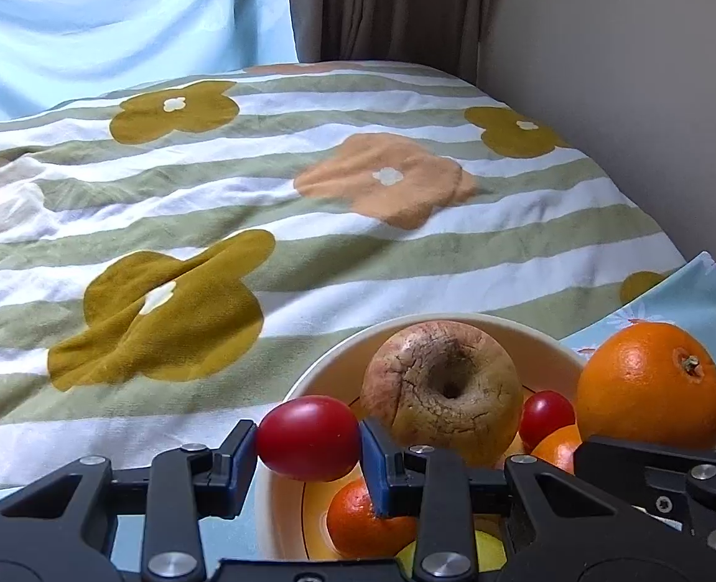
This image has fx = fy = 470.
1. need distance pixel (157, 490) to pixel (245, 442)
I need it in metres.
approx. 0.044 metres
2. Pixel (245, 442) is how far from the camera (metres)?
approx. 0.121 metres
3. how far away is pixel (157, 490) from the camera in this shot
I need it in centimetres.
approx. 7.8 centimetres
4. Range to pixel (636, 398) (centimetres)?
approx. 11.3 centimetres
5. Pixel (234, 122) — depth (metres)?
approx. 0.806 metres
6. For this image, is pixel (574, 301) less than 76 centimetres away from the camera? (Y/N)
Y
